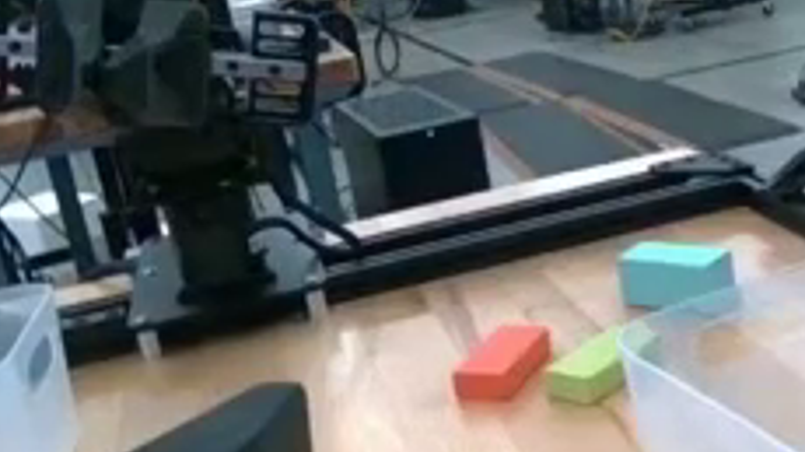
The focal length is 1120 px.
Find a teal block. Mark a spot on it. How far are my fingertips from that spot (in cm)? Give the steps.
Where the fingertips would meet: pixel (658, 442), depth ~ 10.9 cm
Teal block: pixel (673, 268), depth ~ 63.3 cm
Ahead = object depth - fingertip depth = 63.3 - 10.9 = 52.4 cm
Right of the fingertips ~ 5.9 cm
Down from the fingertips ~ -0.9 cm
Straight-line distance = sqrt(ahead**2 + right**2 + down**2) = sqrt(52.4**2 + 5.9**2 + (-0.9)**2) = 52.7 cm
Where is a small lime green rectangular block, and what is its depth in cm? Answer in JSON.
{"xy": [589, 373], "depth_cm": 54.9}
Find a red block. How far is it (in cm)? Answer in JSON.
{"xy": [509, 355], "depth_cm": 57.8}
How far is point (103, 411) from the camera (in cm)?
62.9
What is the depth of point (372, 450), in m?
0.54
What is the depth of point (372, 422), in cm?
56.6
